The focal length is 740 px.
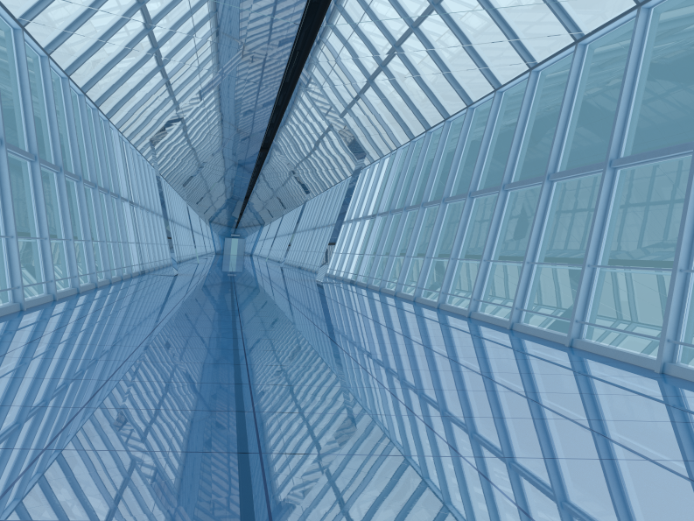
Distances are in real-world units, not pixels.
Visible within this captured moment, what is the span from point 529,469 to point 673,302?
14.6ft

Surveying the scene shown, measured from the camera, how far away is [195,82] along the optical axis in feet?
44.8

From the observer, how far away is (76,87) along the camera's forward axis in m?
17.4

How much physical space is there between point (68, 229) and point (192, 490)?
12.2 meters

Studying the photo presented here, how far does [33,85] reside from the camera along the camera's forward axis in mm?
27393

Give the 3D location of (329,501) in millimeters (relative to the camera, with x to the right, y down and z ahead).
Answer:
(-72, 900, 3420)

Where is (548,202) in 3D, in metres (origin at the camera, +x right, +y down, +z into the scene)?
(3.11, -0.87, 11.83)

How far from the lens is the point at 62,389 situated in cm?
541

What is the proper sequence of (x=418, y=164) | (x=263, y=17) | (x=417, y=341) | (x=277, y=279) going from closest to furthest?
(x=263, y=17), (x=417, y=341), (x=418, y=164), (x=277, y=279)

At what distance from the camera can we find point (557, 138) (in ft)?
39.0

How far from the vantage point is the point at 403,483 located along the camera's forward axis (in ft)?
12.2

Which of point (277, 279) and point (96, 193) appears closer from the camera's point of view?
point (96, 193)

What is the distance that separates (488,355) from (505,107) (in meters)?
27.7

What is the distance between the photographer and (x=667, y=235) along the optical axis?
36946 mm

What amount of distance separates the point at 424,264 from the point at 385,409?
1252 centimetres

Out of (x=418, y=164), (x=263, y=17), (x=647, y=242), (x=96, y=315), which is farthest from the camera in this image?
(x=647, y=242)

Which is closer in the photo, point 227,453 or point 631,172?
point 227,453

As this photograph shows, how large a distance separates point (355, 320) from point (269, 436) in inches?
292

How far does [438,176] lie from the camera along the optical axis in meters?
33.8

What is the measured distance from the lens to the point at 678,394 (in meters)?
6.59

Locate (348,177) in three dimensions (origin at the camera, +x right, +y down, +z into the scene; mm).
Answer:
(90, -3893, 36669)

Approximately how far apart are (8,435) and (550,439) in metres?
2.90

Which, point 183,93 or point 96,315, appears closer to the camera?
point 96,315
